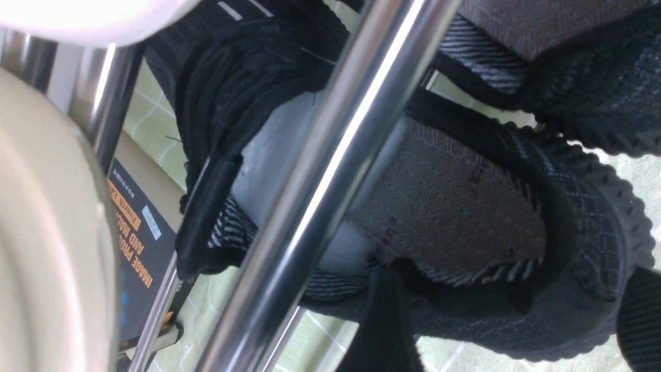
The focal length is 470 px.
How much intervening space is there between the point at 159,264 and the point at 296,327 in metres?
0.18

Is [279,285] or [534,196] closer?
[279,285]

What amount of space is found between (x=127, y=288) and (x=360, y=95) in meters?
0.50

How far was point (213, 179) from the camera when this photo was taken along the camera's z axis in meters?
0.14

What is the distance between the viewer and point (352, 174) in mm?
77

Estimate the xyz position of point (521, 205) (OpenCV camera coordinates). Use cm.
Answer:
(5.9, 0.4, 14.8)

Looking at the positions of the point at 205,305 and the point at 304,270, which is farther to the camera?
the point at 205,305

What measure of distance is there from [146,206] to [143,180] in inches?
1.07

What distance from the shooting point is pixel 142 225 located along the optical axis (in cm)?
47.8

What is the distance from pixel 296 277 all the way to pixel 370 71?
4.0 cm

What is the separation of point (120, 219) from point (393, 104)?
492 millimetres

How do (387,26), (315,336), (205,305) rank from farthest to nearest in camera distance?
(205,305), (315,336), (387,26)

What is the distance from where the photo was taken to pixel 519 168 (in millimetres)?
147

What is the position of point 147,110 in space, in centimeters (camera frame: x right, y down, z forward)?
(-18.8, -8.2, 47.1)

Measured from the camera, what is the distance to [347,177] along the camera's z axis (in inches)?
3.01

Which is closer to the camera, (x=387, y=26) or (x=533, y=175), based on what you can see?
(x=387, y=26)

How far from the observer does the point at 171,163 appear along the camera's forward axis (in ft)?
1.49

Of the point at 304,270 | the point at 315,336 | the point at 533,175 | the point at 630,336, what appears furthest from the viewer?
the point at 315,336

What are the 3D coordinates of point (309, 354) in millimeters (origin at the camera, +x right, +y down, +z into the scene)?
(-19, 123, 353)

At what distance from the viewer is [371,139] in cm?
7.4

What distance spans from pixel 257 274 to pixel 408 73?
0.04 m

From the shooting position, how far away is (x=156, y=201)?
46.3cm

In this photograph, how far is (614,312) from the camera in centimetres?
12.9
